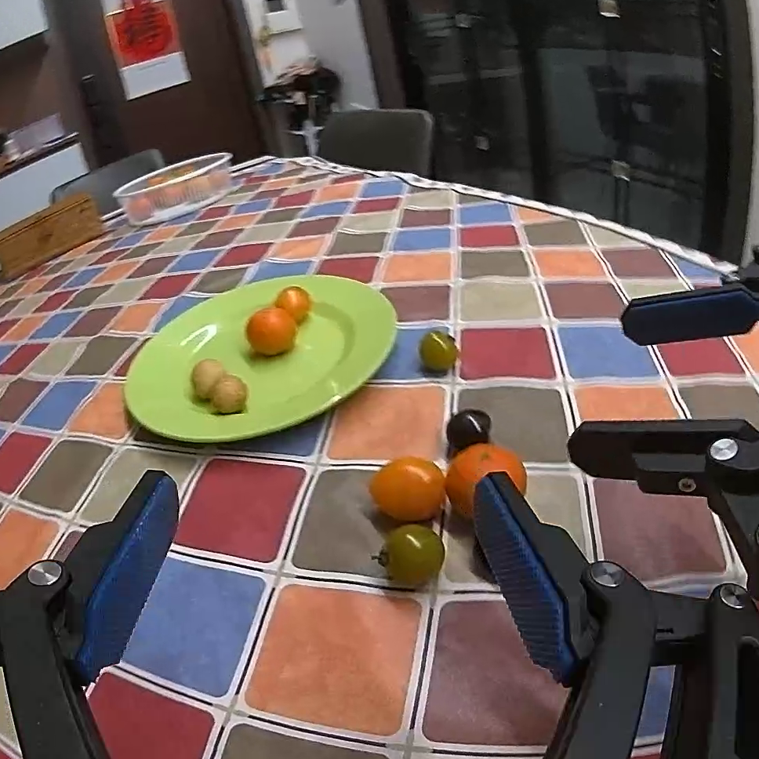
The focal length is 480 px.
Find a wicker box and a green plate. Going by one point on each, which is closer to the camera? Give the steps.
Wicker box: at (47, 233), depth ≈ 86.9 cm
Green plate: at (332, 384), depth ≈ 31.7 cm
Comparison: 31.7 < 86.9
Closer: green plate
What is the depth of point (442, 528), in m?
0.223
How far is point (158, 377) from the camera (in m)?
0.369
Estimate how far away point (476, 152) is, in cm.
176.4
